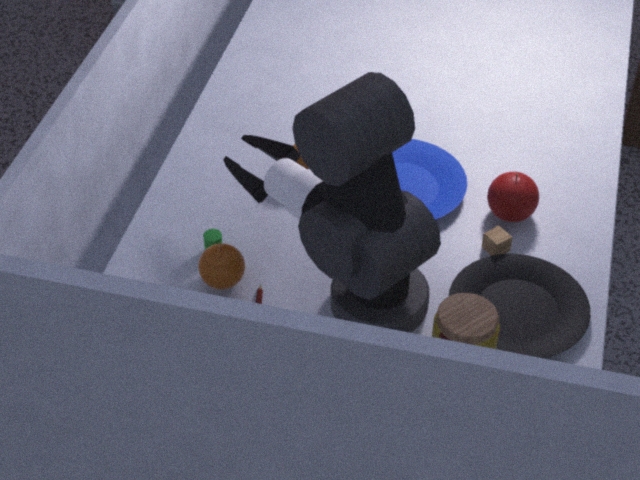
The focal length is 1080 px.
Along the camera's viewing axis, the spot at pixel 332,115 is 1.34 meters out.
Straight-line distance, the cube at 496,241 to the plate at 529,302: 0.11 meters.
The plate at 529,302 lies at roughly 1.58 meters from the camera.
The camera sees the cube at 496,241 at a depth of 1.63 meters.
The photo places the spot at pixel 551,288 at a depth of 1.60 meters.
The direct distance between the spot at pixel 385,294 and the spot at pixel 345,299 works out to 0.07 meters.
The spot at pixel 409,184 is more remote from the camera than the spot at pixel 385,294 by 0.26 meters.
